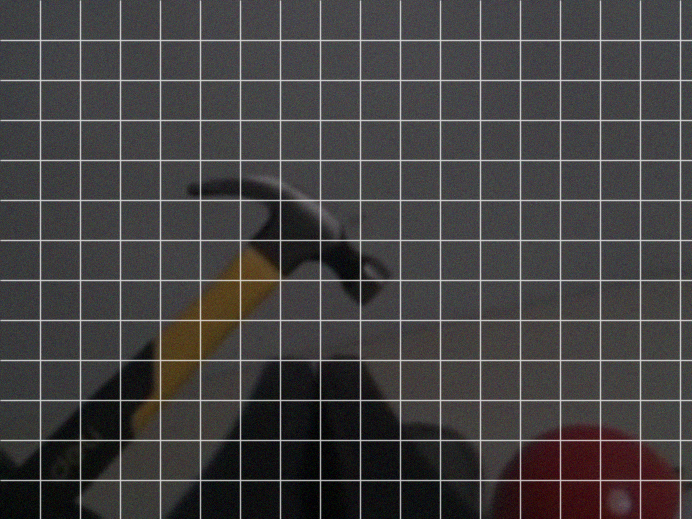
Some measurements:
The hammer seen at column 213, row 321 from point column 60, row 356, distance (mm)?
692

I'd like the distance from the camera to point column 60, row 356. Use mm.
1024

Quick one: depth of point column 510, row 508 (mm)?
409

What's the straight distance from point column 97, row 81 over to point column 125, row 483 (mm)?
371

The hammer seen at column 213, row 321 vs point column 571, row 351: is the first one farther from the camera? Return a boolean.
False

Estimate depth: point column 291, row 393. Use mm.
104

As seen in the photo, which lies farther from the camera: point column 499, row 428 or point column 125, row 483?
point column 125, row 483

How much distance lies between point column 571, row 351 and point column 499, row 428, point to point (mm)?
87

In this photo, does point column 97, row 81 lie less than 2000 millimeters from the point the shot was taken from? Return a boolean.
True

